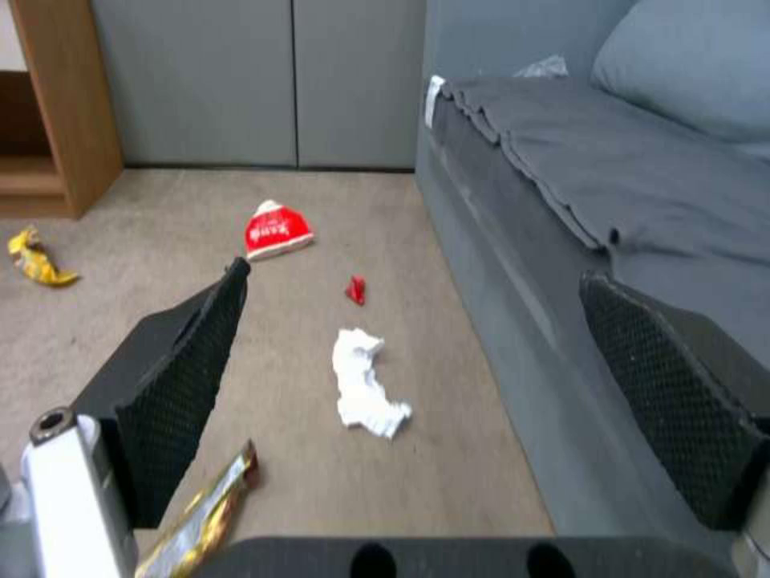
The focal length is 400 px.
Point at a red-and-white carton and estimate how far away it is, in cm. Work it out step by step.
Pixel: (277, 231)
Endpoints: (243, 237), (303, 217)
Apparent size = √((303 - 243)² + (237 - 217)²) = 63 px
True size ≈ 14.3 cm
Depth = focal length × true size / apparent size = 400 × 14.3 / 63 = 90.8 cm
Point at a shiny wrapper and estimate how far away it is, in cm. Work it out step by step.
Pixel: (211, 512)
Endpoints: (188, 505), (225, 537)
Apparent size = √((225 - 188)² + (537 - 505)²) = 49 px
True size ≈ 5.7 cm
Depth = focal length × true size / apparent size = 400 × 5.7 / 49 = 46.5 cm
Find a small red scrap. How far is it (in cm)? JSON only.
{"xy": [356, 290], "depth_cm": 83.1}
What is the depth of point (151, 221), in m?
1.009
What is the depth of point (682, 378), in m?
0.084
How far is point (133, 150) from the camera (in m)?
1.221
